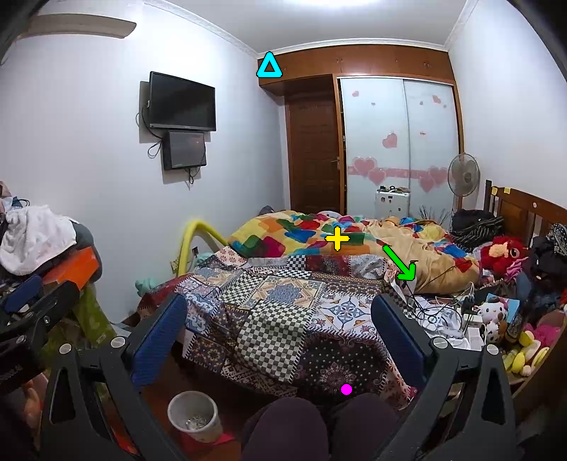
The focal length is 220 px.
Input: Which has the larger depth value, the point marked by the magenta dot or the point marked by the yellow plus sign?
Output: The point marked by the yellow plus sign
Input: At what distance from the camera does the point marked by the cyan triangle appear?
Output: 2277 millimeters
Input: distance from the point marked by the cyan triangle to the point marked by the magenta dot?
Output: 3262 millimeters
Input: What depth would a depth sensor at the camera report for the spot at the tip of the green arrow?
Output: 733 millimeters
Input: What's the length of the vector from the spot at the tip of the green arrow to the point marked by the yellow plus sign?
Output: 412 millimeters
